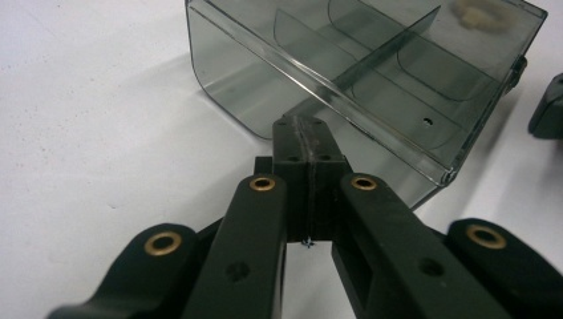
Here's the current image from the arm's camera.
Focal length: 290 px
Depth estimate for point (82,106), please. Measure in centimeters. 13.5
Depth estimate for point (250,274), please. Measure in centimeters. 5.0
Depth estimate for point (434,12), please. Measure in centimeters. 21.7
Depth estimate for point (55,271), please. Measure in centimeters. 9.6
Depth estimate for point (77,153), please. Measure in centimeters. 12.2
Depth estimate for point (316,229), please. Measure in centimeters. 8.6
